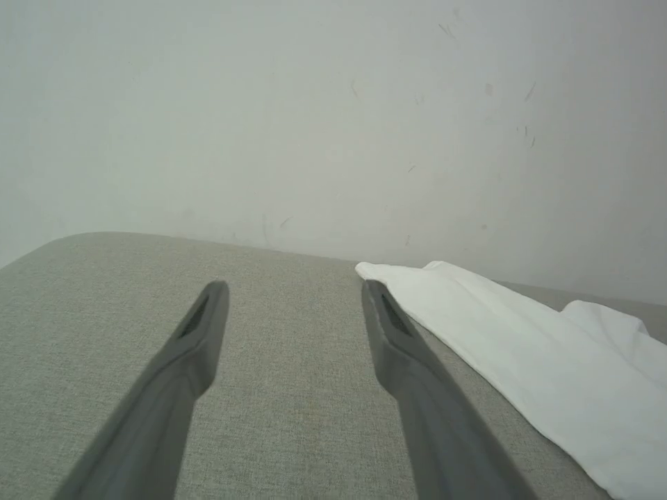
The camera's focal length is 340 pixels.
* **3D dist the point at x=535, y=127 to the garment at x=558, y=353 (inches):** 15.0
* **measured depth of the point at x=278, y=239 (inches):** 24.8
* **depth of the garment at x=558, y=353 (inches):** 12.6
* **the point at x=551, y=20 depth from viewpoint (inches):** 18.9
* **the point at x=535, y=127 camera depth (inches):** 21.5
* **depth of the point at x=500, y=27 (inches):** 19.0
